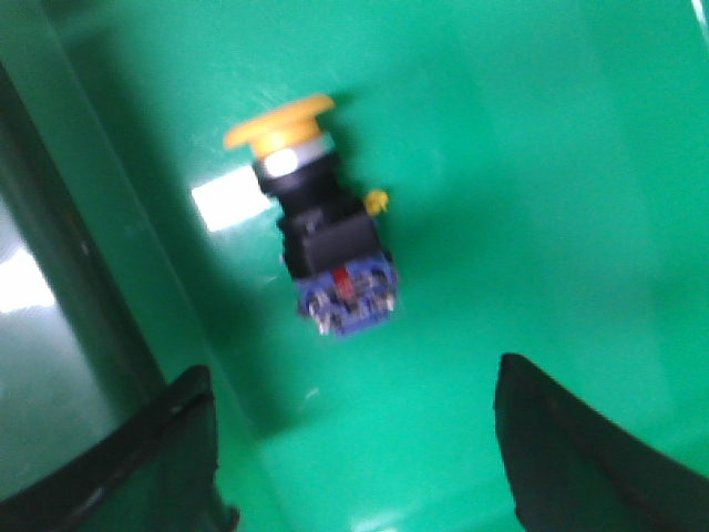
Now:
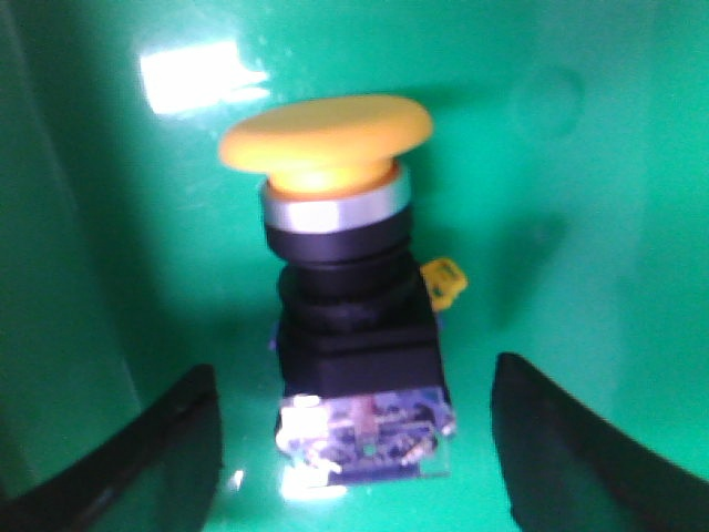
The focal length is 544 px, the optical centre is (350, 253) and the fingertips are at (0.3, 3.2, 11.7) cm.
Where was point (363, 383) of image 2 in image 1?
[333, 255]
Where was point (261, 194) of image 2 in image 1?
[254, 165]
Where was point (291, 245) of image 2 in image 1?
[274, 186]
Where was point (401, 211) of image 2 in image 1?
[331, 153]
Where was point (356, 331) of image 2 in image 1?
[321, 226]
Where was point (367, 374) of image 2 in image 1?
[333, 248]
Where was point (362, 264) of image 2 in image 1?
[315, 185]
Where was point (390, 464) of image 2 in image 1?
[368, 315]
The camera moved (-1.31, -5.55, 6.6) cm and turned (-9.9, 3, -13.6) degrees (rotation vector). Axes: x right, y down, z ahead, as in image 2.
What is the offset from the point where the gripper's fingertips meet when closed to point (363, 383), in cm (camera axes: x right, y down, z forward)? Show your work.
In image 1: (333, 255)
Lens distortion: small
Without the rotation = (333, 255) rotated by (9.9, -3, 13.6) degrees = (315, 153)
Shift in y = 153 - 383 = -230 px
Pixels from centre = 153 - 253 = -100 px
Depth = (focal length * move down - pixels from centre * move ahead) / shift = (544 * (-5.55) - (-100) * 6.6) / (-230) = (-3019.2 - (-660)) / (-230) = -2359.2 / (-230) = 10.3 cm
Right of the camera = (x - centre x) * depth / focal length = (363 - 350) * 10.3 / 544 = 0.2 cm
Down from the camera = (y - centre y) * depth / focal length = (383 - 253) * 10.3 / 544 = 2.5 cm
From the fingertips = (right, down, depth) - fingertips = (0.2, 2.5, 10.3) - (0.3, 3.2, 11.7) = (-0.1, -0.7, -1.4) cm
If I closed now, would that point be between the fingertips? maybe
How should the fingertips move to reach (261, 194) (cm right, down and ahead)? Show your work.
In image 1: (254, 165)
Lens distortion: small
Without the rotation = (254, 165) rotated by (9.9, -3, 13.6) degrees = (256, 39)
Shift in y = 39 - 194 = -155 px
Pixels from centre = 39 - 253 = -214 px
Depth = (focal length * move down - pixels from centre * move ahead) / shift = (544 * (-5.55) - (-214) * 6.6) / (-155) = (-3019.2 - (-1412.4)) / (-155) = -1606.8 / (-155) = 10.4 cm
Right of the camera = (x - centre x) * depth / focal length = (261 - 350) * 10.4 / 544 = -1.7 cm
Down from the camera = (y - centre y) * depth / focal length = (194 - 253) * 10.4 / 544 = -1.1 cm
From the fingertips = (right, down, depth) - fingertips = (-1.7, -1.1, 10.4) - (0.3, 3.2, 11.7) = (-2.0, -4.3, -1.3) cm
If I closed now, would that point be between the fingertips? no
